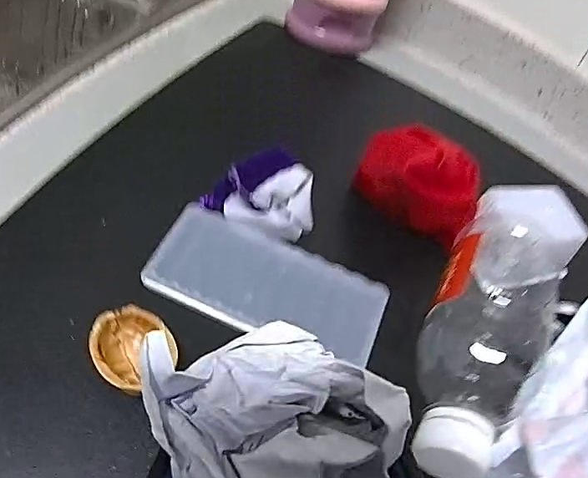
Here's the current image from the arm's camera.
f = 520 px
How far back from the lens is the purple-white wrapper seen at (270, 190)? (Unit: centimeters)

23.9 centimeters

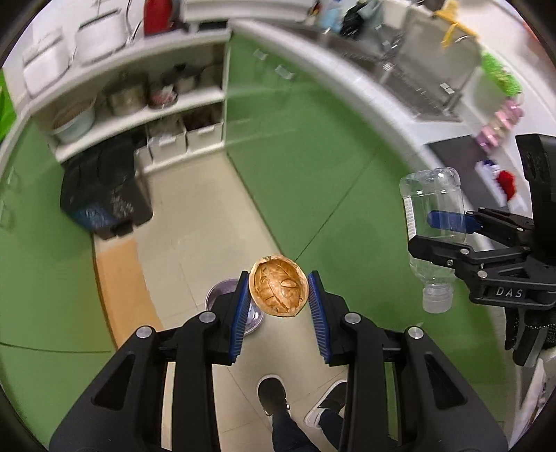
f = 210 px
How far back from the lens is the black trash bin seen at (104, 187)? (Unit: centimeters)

63.3 centimeters

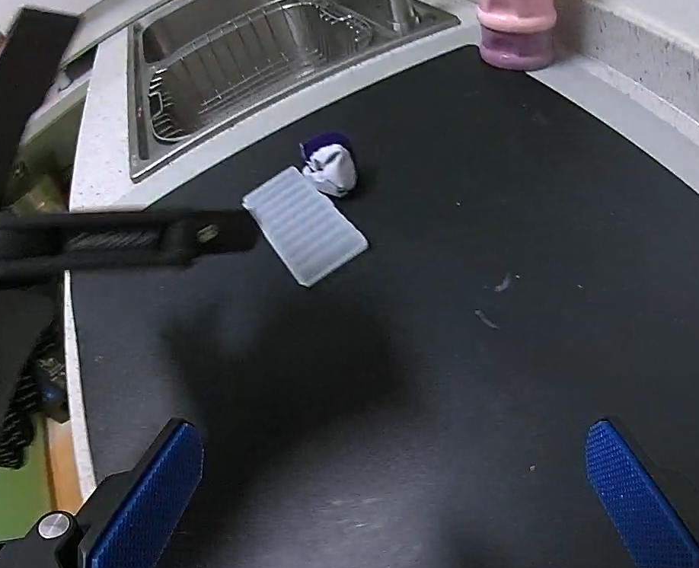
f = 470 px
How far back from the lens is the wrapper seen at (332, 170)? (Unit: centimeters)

31.5 centimeters

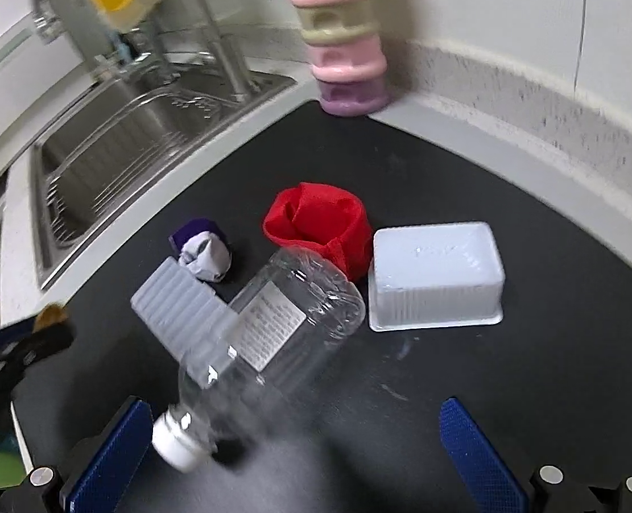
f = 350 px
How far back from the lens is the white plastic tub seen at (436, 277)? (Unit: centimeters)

16.9 centimeters

